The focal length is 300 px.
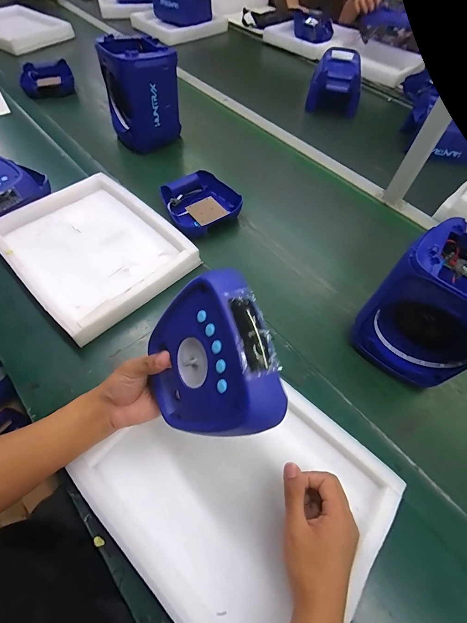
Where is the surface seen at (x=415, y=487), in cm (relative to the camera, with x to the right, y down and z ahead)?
(26.4, 25.4, 43.7)

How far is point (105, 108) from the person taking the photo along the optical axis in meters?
1.019

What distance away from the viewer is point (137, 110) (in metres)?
0.791

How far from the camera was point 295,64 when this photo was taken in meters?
1.443

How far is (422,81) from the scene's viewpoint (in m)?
1.170

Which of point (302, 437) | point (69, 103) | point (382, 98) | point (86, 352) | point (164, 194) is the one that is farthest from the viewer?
point (382, 98)

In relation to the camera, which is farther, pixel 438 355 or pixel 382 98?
pixel 382 98

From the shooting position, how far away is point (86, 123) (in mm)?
966

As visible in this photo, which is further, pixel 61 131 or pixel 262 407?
pixel 61 131

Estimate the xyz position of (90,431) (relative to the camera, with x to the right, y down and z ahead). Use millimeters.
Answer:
(-181, 152, 382)

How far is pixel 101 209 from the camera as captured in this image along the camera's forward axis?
2.258ft

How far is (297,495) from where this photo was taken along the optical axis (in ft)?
1.163

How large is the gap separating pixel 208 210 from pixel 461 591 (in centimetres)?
76.6

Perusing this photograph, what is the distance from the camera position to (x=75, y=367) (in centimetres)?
50.6

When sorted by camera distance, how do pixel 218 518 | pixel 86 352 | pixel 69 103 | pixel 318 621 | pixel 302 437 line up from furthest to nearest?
pixel 69 103
pixel 86 352
pixel 302 437
pixel 218 518
pixel 318 621

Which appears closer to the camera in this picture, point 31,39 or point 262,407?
point 262,407

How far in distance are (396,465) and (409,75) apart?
4.705ft

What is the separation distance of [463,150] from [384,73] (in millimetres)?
560

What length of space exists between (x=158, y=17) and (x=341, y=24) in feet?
2.866

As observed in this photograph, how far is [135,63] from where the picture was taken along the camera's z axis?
0.715 metres

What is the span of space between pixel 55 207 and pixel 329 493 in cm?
75.2

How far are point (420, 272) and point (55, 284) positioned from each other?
0.606 m

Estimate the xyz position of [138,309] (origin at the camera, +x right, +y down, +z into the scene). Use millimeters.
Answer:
(-182, -4, 579)
